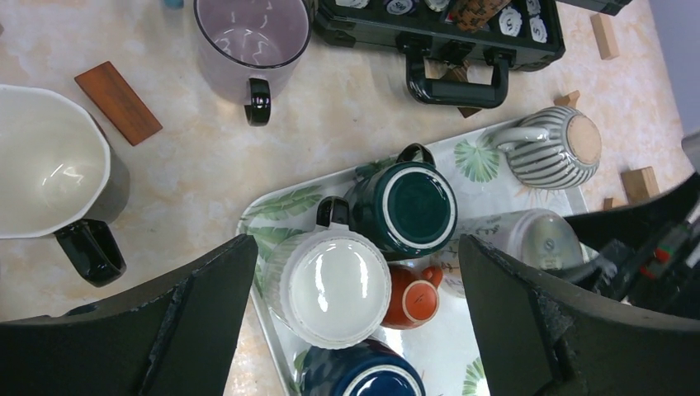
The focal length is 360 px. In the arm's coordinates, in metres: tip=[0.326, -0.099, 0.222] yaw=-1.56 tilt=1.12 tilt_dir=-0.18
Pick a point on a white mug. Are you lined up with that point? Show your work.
White mug: pixel (327, 268)
Spot straight below the gripper: (299, 256)
Error right in the picture ~ 0.020 m
Error up in the picture ~ -0.007 m
Picture right, in the arm's axes = (cos(yaw), sin(yaw)) = (cos(-1.56), sin(-1.56)) = (0.011, -1.000)
Picture up, in the arm's axes = (-sin(yaw), cos(yaw)) = (1.000, 0.011)
Move = error right * picture right + error up * picture up = 0.020 * (0.011, -1.000) + (-0.007) * (1.000, 0.011) = (-0.007, -0.020) m
Target = tip + move = (0.326, -0.099) + (-0.007, -0.020) = (0.319, -0.119) m
Distance to move = sqrt((-0.007)**2 + (-0.020)**2) = 0.021 m
Lined up (within 0.02 m)? 0.021 >= 0.02, so no
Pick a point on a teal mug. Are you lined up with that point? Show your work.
Teal mug: pixel (402, 201)
Spot straight below the gripper: (299, 256)
Error right in the picture ~ 0.087 m
Error up in the picture ~ 0.047 m
Picture right, in the arm's axes = (cos(yaw), sin(yaw)) = (cos(-1.56), sin(-1.56)) = (0.011, -1.000)
Picture up, in the arm's axes = (-sin(yaw), cos(yaw)) = (1.000, 0.011)
Move = error right * picture right + error up * picture up = 0.087 * (0.011, -1.000) + 0.047 * (1.000, 0.011) = (0.048, -0.086) m
Target = tip + move = (0.326, -0.099) + (0.048, -0.086) = (0.374, -0.185) m
Distance to move = sqrt(0.048**2 + (-0.086)**2) = 0.098 m
Lined up (within 0.02 m)? 0.098 >= 0.02, so no
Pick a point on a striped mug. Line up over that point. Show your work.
Striped mug: pixel (550, 146)
Spot straight below the gripper: (299, 256)
Error right in the picture ~ 0.288 m
Error up in the picture ~ 0.131 m
Picture right, in the arm's axes = (cos(yaw), sin(yaw)) = (cos(-1.56), sin(-1.56)) = (0.011, -1.000)
Picture up, in the arm's axes = (-sin(yaw), cos(yaw)) = (1.000, 0.011)
Move = error right * picture right + error up * picture up = 0.288 * (0.011, -1.000) + 0.131 * (1.000, 0.011) = (0.134, -0.287) m
Target = tip + move = (0.326, -0.099) + (0.134, -0.287) = (0.460, -0.386) m
Distance to move = sqrt(0.134**2 + (-0.287)**2) = 0.317 m
Lined up already (within 0.02 m)? 0.317 >= 0.02, so no
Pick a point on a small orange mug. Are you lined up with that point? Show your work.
Small orange mug: pixel (414, 303)
Spot straight below the gripper: (299, 256)
Error right in the picture ~ 0.115 m
Error up in the picture ~ -0.036 m
Picture right, in the arm's axes = (cos(yaw), sin(yaw)) = (cos(-1.56), sin(-1.56)) = (0.011, -1.000)
Picture up, in the arm's axes = (-sin(yaw), cos(yaw)) = (1.000, 0.011)
Move = error right * picture right + error up * picture up = 0.115 * (0.011, -1.000) + (-0.036) * (1.000, 0.011) = (-0.035, -0.115) m
Target = tip + move = (0.326, -0.099) + (-0.035, -0.115) = (0.291, -0.214) m
Distance to move = sqrt((-0.035)**2 + (-0.115)**2) = 0.120 m
Lined up (within 0.02 m)? 0.120 >= 0.02, so no
